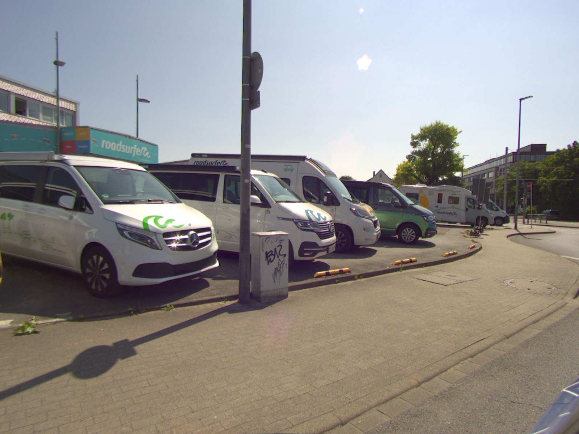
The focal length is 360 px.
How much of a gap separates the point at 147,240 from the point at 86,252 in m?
1.03

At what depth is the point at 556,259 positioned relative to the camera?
1072 centimetres

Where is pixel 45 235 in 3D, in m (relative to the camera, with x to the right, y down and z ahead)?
(-3.66, 0.27, 5.35)

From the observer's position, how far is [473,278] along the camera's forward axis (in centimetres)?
763

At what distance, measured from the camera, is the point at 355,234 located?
9.39 meters

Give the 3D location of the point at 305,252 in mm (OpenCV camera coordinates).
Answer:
(298, 653, 6867)

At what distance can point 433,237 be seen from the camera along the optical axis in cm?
1389

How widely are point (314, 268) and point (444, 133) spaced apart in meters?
51.3

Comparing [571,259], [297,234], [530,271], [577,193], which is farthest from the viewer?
[577,193]

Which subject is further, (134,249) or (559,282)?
(559,282)

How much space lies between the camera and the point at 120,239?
15.4 feet

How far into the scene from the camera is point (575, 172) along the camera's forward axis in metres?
61.1

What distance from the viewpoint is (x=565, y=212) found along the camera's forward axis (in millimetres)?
63093

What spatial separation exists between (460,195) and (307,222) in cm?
2205

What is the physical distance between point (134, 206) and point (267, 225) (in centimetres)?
261

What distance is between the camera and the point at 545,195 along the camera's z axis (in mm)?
71148

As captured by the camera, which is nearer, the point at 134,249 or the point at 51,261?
the point at 134,249

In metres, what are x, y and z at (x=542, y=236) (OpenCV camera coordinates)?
(14.58, 1.07, 20.89)

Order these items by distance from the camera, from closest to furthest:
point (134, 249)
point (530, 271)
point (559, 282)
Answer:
1. point (134, 249)
2. point (559, 282)
3. point (530, 271)

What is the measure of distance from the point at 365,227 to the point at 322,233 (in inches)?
111

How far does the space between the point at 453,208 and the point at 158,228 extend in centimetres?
2476

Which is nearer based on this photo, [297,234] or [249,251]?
[249,251]

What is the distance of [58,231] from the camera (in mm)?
5181
